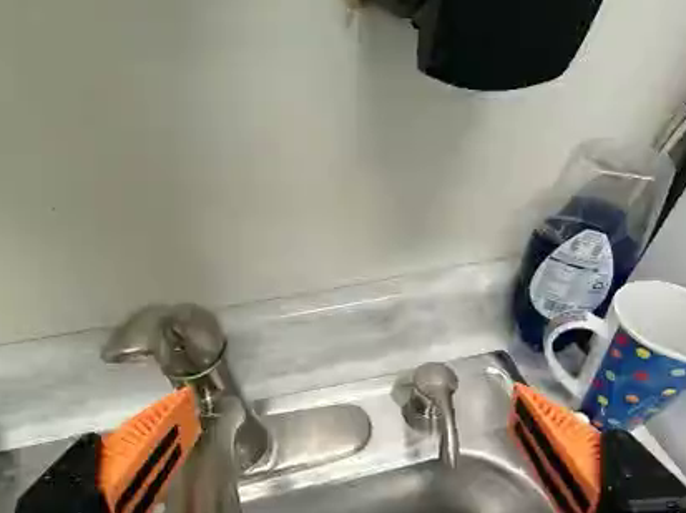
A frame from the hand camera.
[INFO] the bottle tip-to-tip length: 21 cm
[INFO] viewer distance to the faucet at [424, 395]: 37 cm
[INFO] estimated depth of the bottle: 31 cm
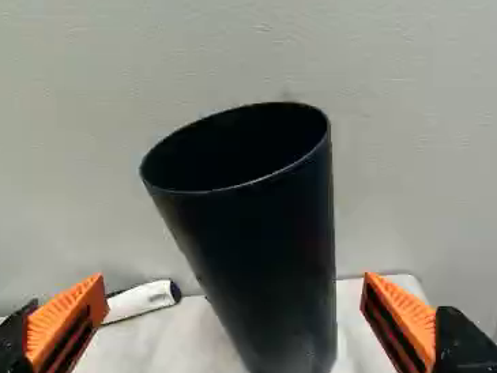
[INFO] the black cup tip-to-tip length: 15 cm
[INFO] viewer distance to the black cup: 13 cm
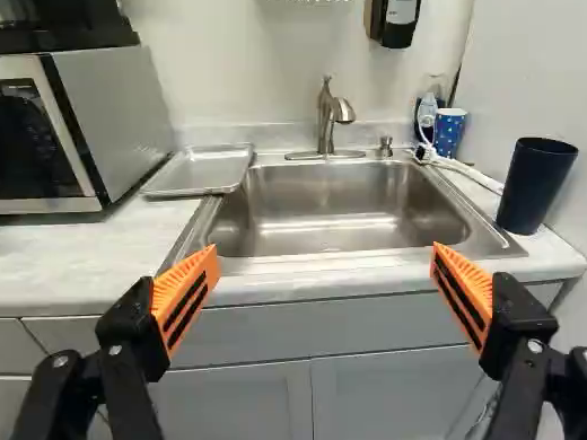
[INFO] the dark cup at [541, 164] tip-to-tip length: 18 cm
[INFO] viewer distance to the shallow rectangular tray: 77 cm
